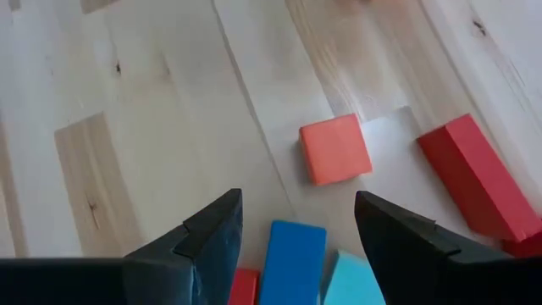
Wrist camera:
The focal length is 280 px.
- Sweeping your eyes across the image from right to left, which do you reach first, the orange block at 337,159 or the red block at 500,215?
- the red block
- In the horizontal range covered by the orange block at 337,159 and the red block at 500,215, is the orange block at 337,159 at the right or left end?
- left
